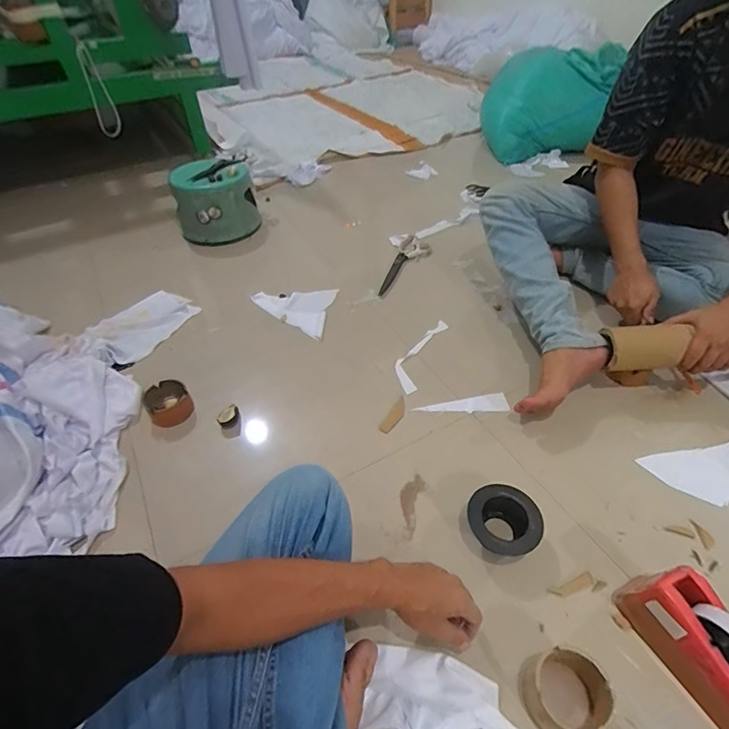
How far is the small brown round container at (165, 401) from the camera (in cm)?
84.2
